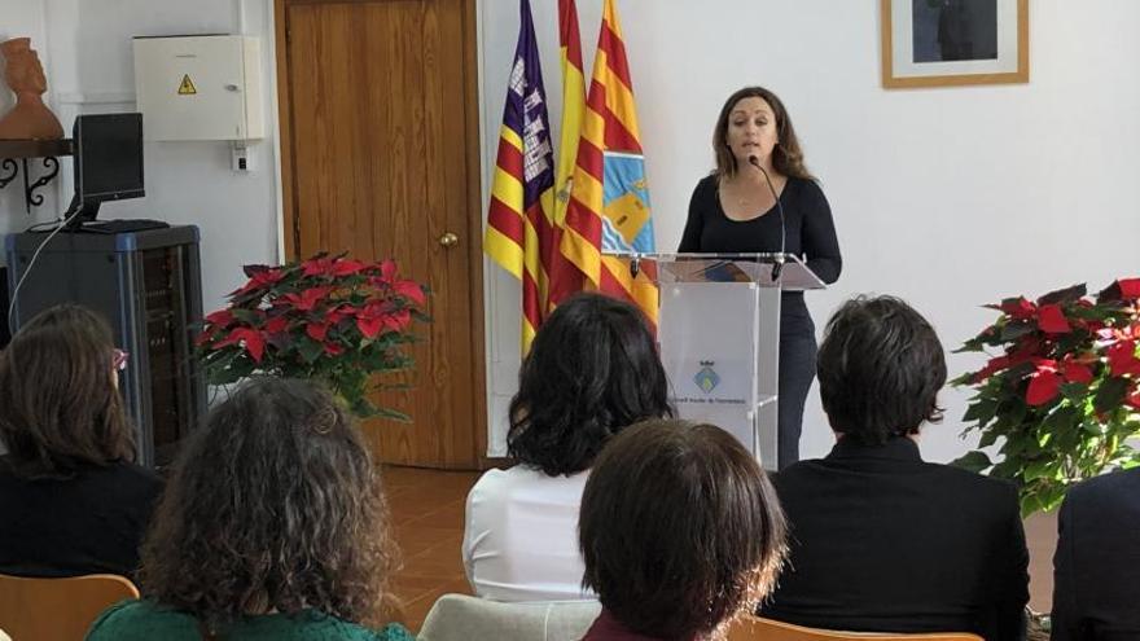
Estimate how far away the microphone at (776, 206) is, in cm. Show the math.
Edges: (752, 154), (777, 279)
True size across the line of sight ≈ 36.4 cm
Size in pixels = √((777 - 752)² + (279 - 154)²) = 127 px
Focal length ≈ 1470 px
Distance from the camera = focal length × true size / size in pixels = 1470 × 36.4 / 127 = 421.3 cm
